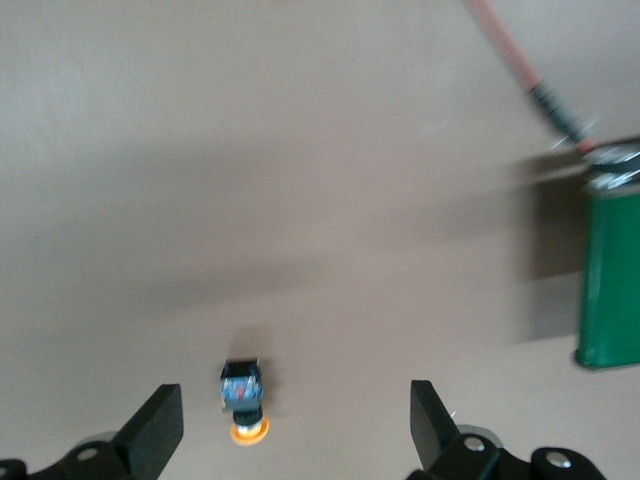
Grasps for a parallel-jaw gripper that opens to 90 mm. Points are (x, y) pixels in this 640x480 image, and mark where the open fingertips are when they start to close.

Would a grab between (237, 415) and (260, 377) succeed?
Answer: No

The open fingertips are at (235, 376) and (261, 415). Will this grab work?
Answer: No

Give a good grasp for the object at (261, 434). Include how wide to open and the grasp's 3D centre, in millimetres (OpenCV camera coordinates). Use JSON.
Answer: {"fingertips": [[209, 374], [278, 411]], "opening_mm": 83, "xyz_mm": [-79, 151, 390]}

